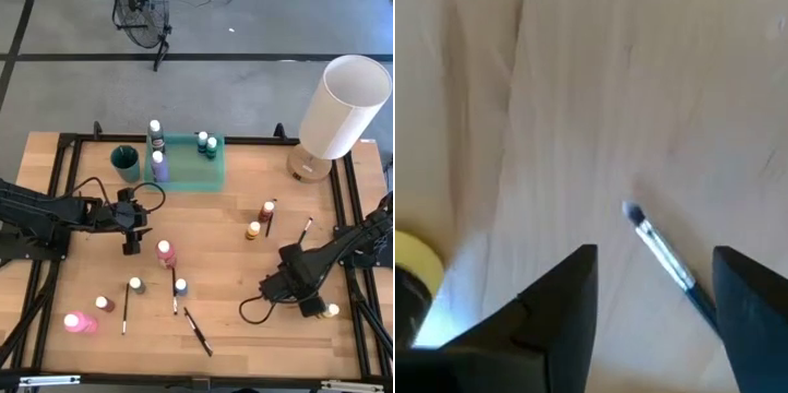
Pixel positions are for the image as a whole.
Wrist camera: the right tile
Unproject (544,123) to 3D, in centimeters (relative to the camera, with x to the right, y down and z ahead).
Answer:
(-1.2, -2.0, 11.4)

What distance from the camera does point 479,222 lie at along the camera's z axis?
138 mm

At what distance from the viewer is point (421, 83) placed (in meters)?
0.112

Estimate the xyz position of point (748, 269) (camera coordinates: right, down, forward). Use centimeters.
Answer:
(3.4, 1.6, 8.8)

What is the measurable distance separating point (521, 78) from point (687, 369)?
13.3cm

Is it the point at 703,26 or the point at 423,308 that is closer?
the point at 703,26

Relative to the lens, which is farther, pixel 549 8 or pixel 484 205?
pixel 484 205

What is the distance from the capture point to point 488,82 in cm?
10.9

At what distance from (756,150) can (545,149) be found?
0.058 m

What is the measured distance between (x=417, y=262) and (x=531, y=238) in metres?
0.037

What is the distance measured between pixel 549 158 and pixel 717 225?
0.180 feet

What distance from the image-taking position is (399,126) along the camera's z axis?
0.120 m

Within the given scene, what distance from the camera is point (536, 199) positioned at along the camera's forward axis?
0.130m

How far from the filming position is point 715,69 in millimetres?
100

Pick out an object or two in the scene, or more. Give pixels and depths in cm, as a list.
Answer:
- thin paintbrush [664,262]: 13.7 cm

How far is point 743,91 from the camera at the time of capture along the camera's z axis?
0.102 m

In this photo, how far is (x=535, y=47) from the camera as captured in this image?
10.2 cm

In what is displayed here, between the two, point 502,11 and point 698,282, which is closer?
point 502,11
